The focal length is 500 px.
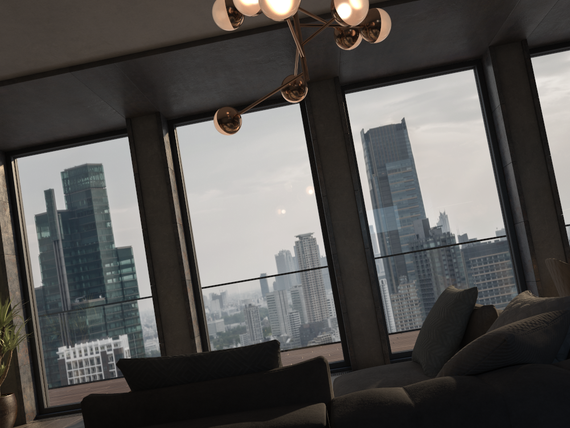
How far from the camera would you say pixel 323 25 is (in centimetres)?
277

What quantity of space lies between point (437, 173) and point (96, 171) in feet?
12.3

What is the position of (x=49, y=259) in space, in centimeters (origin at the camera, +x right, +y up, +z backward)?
(-264, -51, -562)

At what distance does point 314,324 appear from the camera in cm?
529

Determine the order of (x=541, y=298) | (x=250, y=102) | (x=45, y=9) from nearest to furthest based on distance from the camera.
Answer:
1. (x=541, y=298)
2. (x=45, y=9)
3. (x=250, y=102)

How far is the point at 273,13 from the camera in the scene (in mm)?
2266

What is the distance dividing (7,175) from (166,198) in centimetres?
195

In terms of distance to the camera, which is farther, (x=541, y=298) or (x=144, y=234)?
(x=144, y=234)

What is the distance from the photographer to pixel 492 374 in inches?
52.8

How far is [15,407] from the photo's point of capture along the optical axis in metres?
4.66

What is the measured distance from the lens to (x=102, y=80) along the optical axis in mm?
4553

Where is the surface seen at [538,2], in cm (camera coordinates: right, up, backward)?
(220, 182, -454)

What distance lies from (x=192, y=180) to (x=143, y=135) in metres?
0.69

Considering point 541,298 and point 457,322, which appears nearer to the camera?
point 541,298

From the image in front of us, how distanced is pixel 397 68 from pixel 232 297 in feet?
9.77

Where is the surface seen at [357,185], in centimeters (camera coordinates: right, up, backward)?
(74, 29, -516)

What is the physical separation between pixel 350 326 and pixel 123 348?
250 centimetres

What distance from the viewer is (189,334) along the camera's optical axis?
16.8 ft

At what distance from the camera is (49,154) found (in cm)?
580

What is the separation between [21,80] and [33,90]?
175 mm

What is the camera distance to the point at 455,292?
102 inches

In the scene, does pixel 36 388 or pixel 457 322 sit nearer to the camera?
pixel 457 322

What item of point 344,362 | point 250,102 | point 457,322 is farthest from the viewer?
point 250,102
